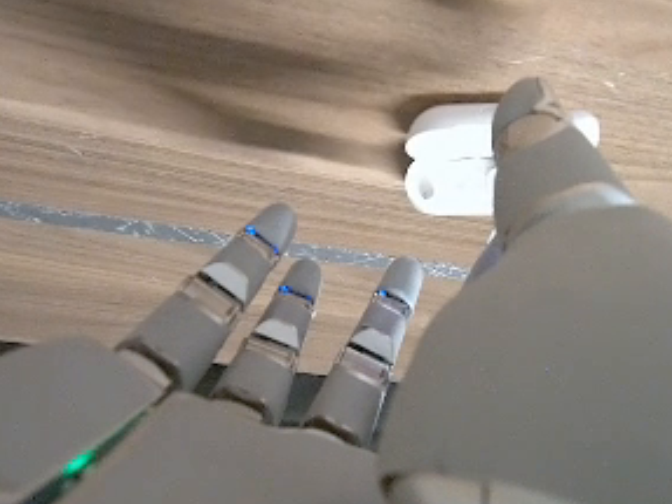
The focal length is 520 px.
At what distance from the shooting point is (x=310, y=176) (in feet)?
0.83

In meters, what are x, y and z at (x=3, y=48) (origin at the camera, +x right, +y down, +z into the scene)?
(-0.119, -0.066, 0.202)

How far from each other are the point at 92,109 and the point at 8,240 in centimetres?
15.4

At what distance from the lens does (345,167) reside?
0.25m

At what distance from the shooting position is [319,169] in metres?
0.25

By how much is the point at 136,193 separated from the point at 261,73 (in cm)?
10.9

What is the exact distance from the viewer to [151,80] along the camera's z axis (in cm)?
21.0

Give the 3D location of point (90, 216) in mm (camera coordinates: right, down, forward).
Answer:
(-136, -16, 299)

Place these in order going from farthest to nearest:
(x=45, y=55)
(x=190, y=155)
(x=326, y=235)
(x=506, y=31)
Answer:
(x=326, y=235) > (x=190, y=155) > (x=45, y=55) > (x=506, y=31)

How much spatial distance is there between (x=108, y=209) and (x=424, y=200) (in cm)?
17.3

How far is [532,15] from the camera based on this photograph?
173 mm

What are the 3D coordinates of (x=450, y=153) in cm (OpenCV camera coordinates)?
(4.7, -3.6, 21.5)

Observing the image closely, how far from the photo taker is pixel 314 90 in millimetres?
207

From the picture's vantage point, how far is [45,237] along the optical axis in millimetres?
325

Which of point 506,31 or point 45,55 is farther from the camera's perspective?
point 45,55

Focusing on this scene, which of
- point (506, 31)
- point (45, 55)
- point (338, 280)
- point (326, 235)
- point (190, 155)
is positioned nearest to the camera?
point (506, 31)

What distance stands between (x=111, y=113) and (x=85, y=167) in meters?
0.05

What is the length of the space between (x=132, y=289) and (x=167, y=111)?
0.650ft

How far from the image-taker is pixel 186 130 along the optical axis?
0.23 meters

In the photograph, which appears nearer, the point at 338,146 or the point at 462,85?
the point at 462,85

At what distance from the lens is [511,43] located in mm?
182

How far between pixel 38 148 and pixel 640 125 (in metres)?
0.26

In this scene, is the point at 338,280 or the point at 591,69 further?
the point at 338,280
